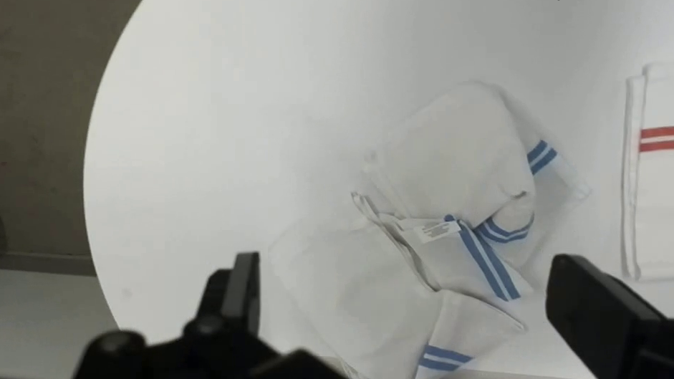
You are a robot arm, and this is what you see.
[request] How far back from the lens is the surface at (x=199, y=198) (centimetres)? Tell me briefly.
[reply] About 67.4 centimetres from the camera.
[request] how far away is the surface at (x=188, y=59) from the camera in this shot
Answer in centimetres. Tell me briefly.
[reply] Maybe 61.0 centimetres.
[request] Depth estimate for the surface at (x=261, y=10), please. Answer in centimetres. Tell me briefly.
[reply] Roughly 57.9 centimetres.
[request] Looking at this photo, what's the depth of the surface at (x=655, y=175) (centimetres)? Tell me briefly.
[reply] Depth: 58.5 centimetres.
[request] Can you tell how far the surface at (x=116, y=211) is from the camera (centimetres)? Tell me briefly.
[reply] Roughly 70.1 centimetres.
[request] Depth of the surface at (x=278, y=289) from the viewer (centimetres)? Answer in a sentence.
[reply] The camera is 70.9 centimetres from the surface at (x=278, y=289).
